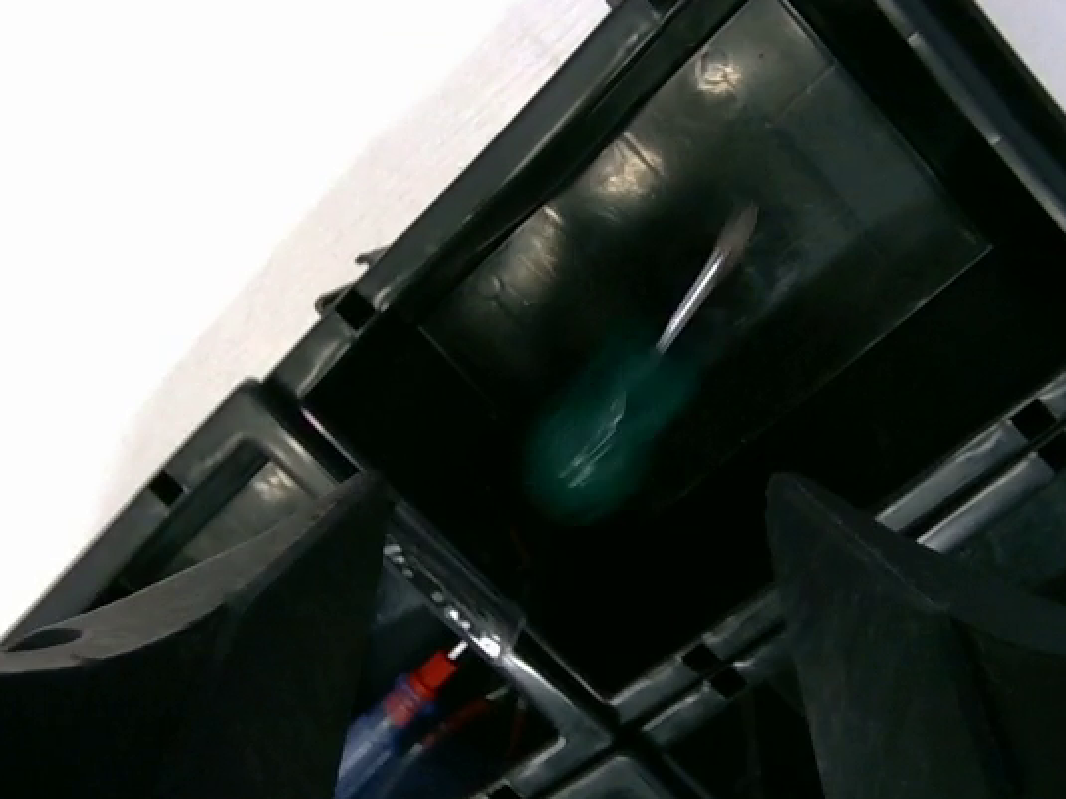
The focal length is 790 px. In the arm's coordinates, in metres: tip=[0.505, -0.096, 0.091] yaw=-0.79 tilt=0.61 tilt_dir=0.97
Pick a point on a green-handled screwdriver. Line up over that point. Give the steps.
Green-handled screwdriver: pixel (624, 411)
Going straight down, the gripper lands at: (609, 393)
Gap right in the image: about 0.004 m
Gap up in the image: about -0.006 m
Image right, in the arm's axes = (cos(yaw), sin(yaw)) = (cos(-0.79), sin(-0.79)) = (0.704, -0.710)
Image up, in the arm's axes = (-sin(yaw), cos(yaw)) = (0.710, 0.704)
Move = gap right * image right + gap up * image up = 0.004 * (0.704, -0.710) + (-0.006) * (0.710, 0.704) = (-0.001, -0.007) m
Target = tip + move = (0.505, -0.096) + (-0.001, -0.007) = (0.504, -0.103) m
Distance to move = sqrt((-0.001)^2 + (-0.007)^2) = 0.007 m
Lined up before the move (within 0.02 m)? 0.007 < 0.02, so yes
